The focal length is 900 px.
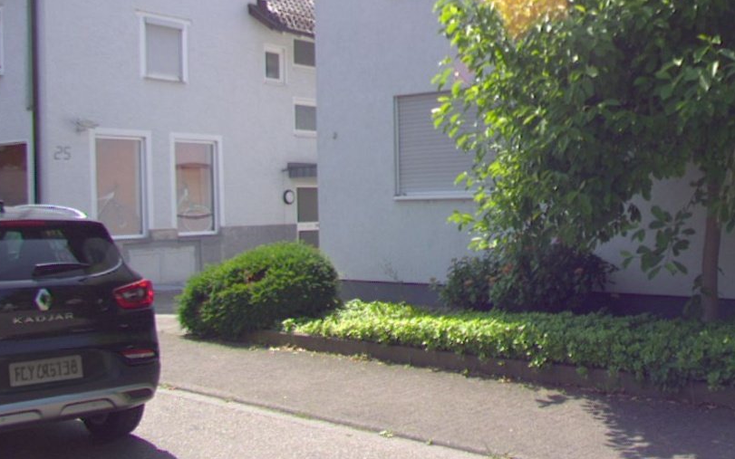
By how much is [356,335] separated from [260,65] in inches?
570

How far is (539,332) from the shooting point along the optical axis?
294 inches

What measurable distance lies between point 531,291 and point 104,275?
525 centimetres

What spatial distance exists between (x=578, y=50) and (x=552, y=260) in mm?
3390

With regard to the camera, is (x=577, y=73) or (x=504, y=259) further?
(x=504, y=259)

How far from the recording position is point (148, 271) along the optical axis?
206 inches

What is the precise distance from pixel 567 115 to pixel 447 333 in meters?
2.52

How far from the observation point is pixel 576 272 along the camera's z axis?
905cm

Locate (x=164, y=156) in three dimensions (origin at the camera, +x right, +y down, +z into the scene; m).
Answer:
(-4.33, -1.58, 20.68)

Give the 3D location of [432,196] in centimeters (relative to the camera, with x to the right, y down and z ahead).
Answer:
(88, -41, 1176)

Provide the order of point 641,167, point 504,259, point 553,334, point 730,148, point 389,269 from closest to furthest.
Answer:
point 730,148 → point 641,167 → point 553,334 → point 504,259 → point 389,269

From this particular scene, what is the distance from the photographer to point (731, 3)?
5931 millimetres

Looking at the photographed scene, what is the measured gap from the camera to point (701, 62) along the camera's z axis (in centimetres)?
598

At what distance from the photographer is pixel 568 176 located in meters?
6.79

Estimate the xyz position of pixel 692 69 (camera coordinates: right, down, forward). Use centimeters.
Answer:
(210, -101, 558)

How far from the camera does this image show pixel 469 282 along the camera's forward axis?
9.94m

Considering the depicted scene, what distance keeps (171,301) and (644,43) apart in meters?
3.63

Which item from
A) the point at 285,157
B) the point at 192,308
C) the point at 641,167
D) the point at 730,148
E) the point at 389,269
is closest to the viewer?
the point at 192,308

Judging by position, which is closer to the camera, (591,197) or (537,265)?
(591,197)

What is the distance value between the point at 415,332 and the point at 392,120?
441 centimetres

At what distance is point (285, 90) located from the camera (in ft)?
76.4

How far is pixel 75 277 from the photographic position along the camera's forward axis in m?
5.06
